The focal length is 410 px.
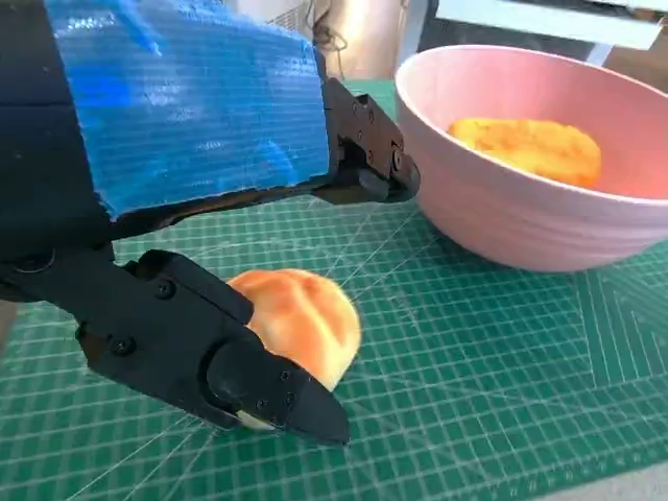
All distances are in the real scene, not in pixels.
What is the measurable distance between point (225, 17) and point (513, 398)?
212 millimetres

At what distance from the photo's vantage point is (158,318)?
0.08 metres

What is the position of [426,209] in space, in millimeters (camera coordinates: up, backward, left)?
(27, -253, -58)

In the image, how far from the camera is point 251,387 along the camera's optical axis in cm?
9.3

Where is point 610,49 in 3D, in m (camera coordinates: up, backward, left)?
(0.556, -1.106, -0.757)

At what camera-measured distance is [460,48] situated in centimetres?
29.6

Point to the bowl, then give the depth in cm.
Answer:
(522, 223), 20.2 cm

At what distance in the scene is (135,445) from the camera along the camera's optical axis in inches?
6.83

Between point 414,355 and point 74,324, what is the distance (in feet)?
0.59

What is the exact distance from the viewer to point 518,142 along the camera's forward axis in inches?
11.26

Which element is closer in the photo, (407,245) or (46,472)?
(46,472)

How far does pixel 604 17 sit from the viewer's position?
3.221 ft

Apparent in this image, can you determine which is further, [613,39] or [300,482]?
[613,39]

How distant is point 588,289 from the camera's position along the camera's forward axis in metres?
0.27

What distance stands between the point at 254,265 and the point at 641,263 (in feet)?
0.90

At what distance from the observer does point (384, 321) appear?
0.23m

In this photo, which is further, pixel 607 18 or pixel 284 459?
pixel 607 18

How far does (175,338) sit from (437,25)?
132.0 cm

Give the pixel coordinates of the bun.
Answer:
[304, 314]
